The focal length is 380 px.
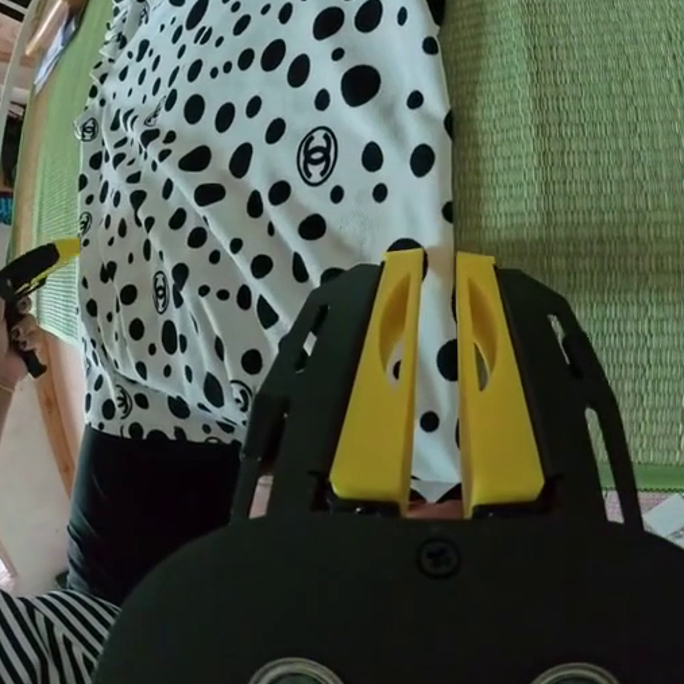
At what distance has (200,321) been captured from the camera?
28.9 centimetres

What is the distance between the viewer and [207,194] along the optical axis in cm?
27.3

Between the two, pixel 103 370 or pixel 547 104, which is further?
pixel 103 370

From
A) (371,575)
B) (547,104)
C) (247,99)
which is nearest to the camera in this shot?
(371,575)

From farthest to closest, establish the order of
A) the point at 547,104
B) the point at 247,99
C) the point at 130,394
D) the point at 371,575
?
the point at 130,394 → the point at 247,99 → the point at 547,104 → the point at 371,575

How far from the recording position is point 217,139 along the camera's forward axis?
272 mm

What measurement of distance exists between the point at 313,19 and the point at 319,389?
0.261 metres

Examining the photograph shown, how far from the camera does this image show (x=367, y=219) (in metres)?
0.204

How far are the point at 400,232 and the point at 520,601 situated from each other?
6.97 inches

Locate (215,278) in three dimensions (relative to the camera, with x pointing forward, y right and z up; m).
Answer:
(0.280, -0.097, 0.044)

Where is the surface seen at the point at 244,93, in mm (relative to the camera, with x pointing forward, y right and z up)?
(252, -86, 184)

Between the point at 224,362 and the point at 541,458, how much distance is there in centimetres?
25.2

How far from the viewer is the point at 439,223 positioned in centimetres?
17.8

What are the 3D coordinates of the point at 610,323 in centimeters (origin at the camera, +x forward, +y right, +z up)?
(14.8, 12.5, 0.5)

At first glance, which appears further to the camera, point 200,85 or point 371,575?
point 200,85

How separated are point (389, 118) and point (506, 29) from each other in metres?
0.084

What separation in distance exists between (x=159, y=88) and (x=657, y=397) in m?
0.490

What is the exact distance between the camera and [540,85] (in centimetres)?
14.1

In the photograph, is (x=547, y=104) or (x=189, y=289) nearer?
(x=547, y=104)

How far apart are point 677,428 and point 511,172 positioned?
157mm

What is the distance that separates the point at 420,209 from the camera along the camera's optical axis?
18.3cm

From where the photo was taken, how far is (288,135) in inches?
9.12

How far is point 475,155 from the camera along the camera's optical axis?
0.170 meters
